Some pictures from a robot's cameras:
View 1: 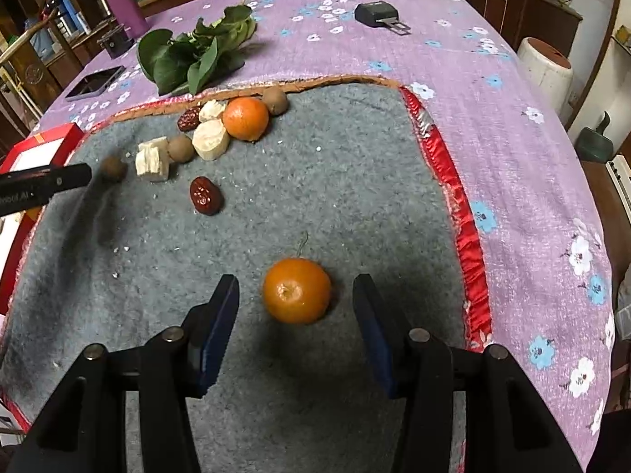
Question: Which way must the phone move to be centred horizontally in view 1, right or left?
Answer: right

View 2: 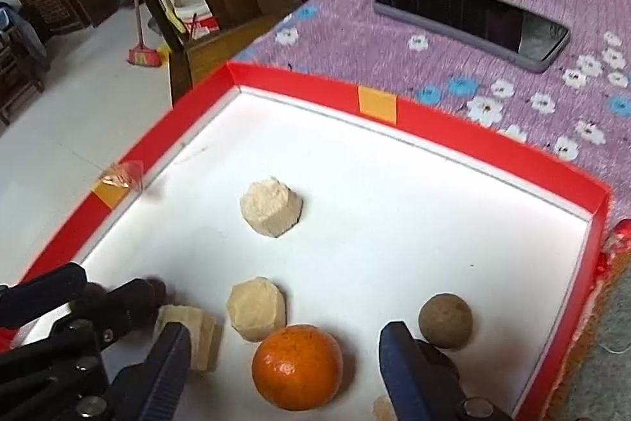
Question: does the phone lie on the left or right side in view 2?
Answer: right

